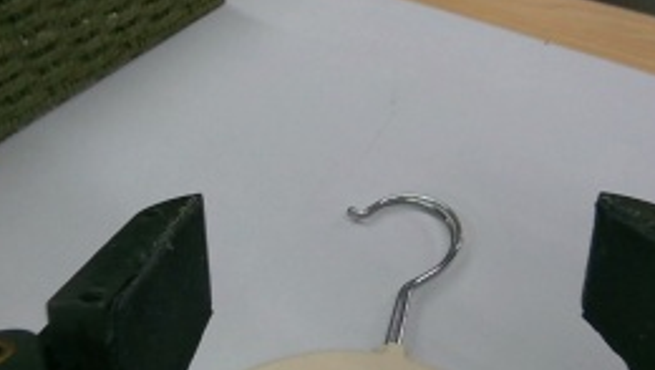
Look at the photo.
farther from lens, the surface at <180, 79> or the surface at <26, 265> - The surface at <180, 79>.
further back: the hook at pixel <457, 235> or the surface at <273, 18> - The surface at <273, 18>.
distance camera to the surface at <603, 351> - 19.7 cm.
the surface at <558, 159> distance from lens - 26.4 cm.
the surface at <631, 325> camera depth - 8.7 cm.
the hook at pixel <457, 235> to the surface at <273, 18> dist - 21.9 cm.
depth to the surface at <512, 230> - 23.9 cm.
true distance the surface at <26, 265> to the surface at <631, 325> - 25.5 cm.
